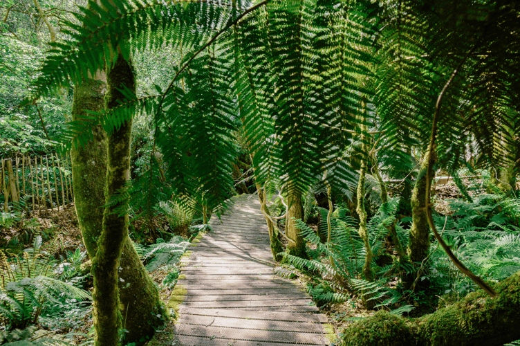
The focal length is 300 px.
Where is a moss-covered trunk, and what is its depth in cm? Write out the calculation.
Pixel: (363, 226)
Opposite edges: (361, 161), (368, 306)
Span in the image = √((368 − 361)² + (306 − 161)²) = 145 px
Actual span ≈ 138.5 cm
Depth = focal length × actual span ÷ span in the image = 300 × 138.5 ÷ 145 = 286.6 cm
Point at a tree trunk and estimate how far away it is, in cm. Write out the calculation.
Pixel: (419, 218)
Opposite edges: (418, 261), (423, 160)
Span in the image = √((423 − 418)² + (261 − 160)²) = 101 px
Actual span ≈ 99.5 cm
Depth = focal length × actual span ÷ span in the image = 300 × 99.5 ÷ 101 = 295.5 cm
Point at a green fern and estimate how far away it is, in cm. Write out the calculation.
Pixel: (162, 252)
Opposite edges: (141, 258), (189, 245)
Span in the image = √((189 − 141)² + (258 − 245)²) = 50 px
Actual span ≈ 66.7 cm
Depth = focal length × actual span ÷ span in the image = 300 × 66.7 ÷ 50 = 400.2 cm
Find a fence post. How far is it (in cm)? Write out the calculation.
Pixel: (55, 182)
Opposite edges: (51, 153), (58, 210)
Span in the image = √((58 − 51)² + (210 − 153)²) = 57 px
Actual span ≈ 94.2 cm
Depth = focal length × actual span ÷ span in the image = 300 × 94.2 ÷ 57 = 495.8 cm
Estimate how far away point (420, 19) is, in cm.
77.3
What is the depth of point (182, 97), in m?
0.871
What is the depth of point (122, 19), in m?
0.814
